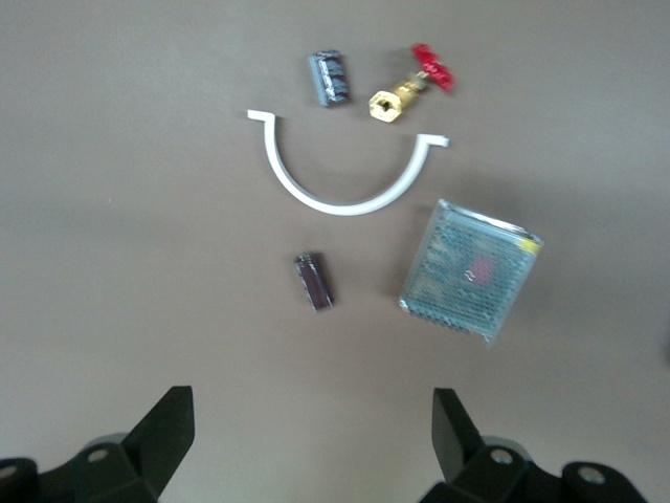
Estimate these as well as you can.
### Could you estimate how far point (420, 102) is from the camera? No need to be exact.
41 centimetres

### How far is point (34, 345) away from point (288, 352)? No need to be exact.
33 centimetres

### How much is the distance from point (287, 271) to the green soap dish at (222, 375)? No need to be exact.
not found

